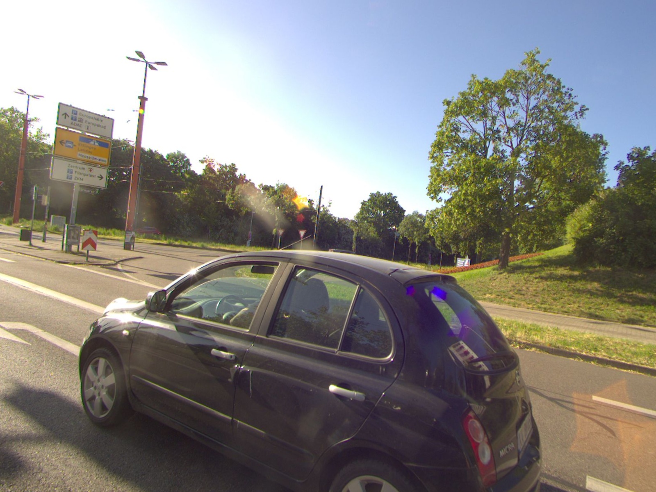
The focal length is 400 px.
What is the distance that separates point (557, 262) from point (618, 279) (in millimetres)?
3907

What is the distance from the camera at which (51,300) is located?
804 cm

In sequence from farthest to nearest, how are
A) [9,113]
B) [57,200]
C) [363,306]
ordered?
[9,113], [57,200], [363,306]

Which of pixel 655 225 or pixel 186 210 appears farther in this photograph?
pixel 186 210

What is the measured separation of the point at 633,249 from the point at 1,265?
78.9 ft

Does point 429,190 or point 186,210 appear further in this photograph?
point 186,210

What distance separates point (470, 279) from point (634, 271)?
7.77 m

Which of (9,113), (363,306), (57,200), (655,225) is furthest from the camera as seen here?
(9,113)

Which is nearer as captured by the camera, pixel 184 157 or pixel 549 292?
pixel 549 292

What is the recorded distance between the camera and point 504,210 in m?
20.7

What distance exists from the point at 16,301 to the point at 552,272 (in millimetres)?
20927

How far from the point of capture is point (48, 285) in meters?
9.78

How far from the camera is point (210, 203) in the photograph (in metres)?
74.8

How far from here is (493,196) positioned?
18020 millimetres

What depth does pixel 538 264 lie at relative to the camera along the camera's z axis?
72.0ft

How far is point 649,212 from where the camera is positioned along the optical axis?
17.5 m

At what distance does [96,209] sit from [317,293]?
69130 mm

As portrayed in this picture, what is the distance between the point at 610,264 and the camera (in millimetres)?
18892

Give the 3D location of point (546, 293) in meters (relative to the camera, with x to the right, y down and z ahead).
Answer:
(9.91, 2.05, 17.69)

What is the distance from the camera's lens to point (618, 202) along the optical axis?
1990 cm

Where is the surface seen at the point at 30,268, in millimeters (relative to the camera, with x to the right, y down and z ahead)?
(-8956, 668, 12805)

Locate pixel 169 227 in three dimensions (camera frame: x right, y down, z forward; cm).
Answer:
(-2615, -293, 6912)

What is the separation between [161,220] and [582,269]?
6414 cm
